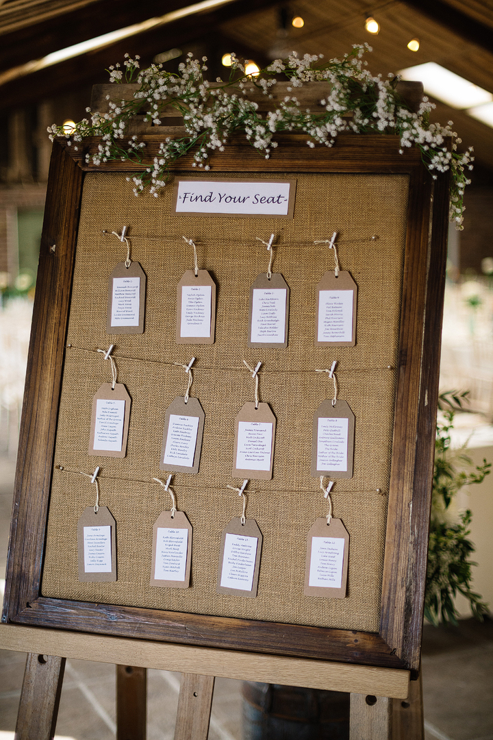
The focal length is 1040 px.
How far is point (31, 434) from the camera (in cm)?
174.8
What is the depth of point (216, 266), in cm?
172.8
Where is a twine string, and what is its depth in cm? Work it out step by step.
Position in the image: (257, 379)
Opposite edges: (245, 360), (258, 407)
Size in the image = √((258 − 245)² + (407 − 360)²) = 49 px
True size ≈ 8.0 cm
Depth = focal length × true size / size in the image = 1040 × 8.0 / 49 = 169.8 cm
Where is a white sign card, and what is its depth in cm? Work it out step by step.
Position in the image: (235, 198)
Opposite edges: (174, 195), (294, 198)
Size in the image = √((294 − 174)² + (198 − 195)²) = 120 px
True size ≈ 20.0 cm
Depth = focal length × true size / size in the image = 1040 × 20.0 / 120 = 173.3 cm
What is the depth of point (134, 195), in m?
1.767
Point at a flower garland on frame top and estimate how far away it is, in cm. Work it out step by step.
Position in the image: (261, 129)
Opposite edges: (54, 123), (450, 123)
Size in the image = 450 − 54 = 396 px
True size ≈ 65.9 cm
Depth = focal length × true size / size in the image = 1040 × 65.9 / 396 = 173.1 cm
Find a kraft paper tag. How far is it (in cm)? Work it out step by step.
Position in the image: (254, 442)
Opposite edges: (252, 477), (259, 403)
Size in the image = √((259 − 252)² + (477 − 403)²) = 74 px
True size ≈ 12.0 cm
Depth = focal length × true size / size in the image = 1040 × 12.0 / 74 = 168.6 cm
